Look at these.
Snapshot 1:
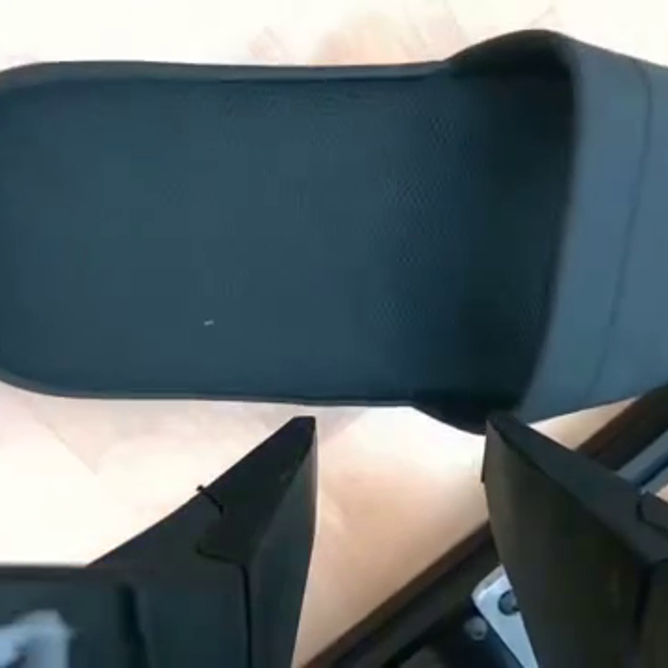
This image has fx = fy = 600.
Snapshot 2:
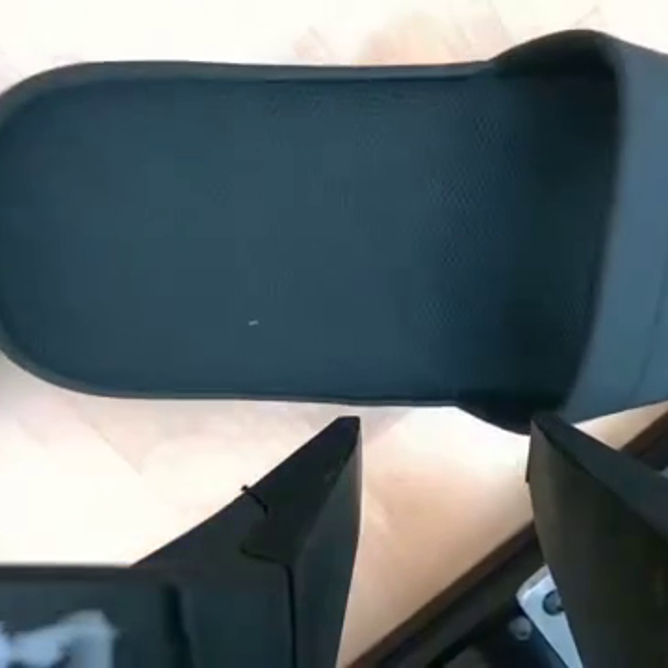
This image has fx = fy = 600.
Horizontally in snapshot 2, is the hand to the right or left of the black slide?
Left.
